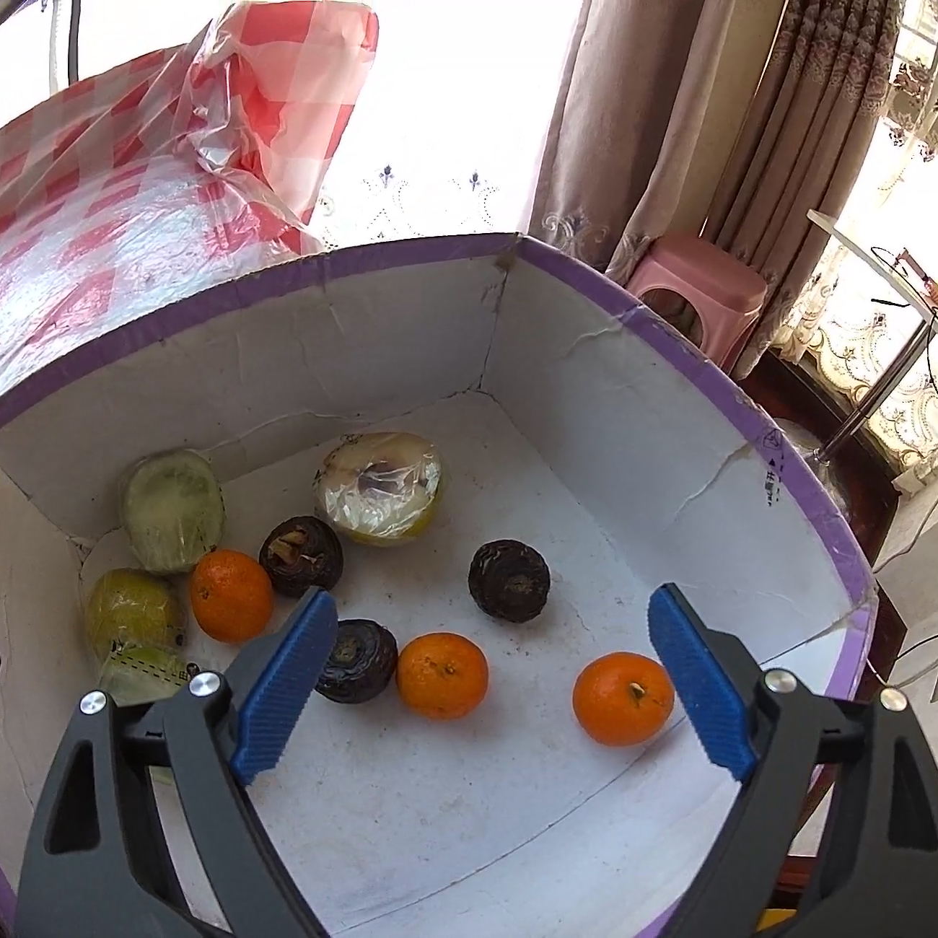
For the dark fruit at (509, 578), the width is 38 millimetres.
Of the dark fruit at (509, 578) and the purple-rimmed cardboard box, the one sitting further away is the purple-rimmed cardboard box.
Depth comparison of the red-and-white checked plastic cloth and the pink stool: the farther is the pink stool.
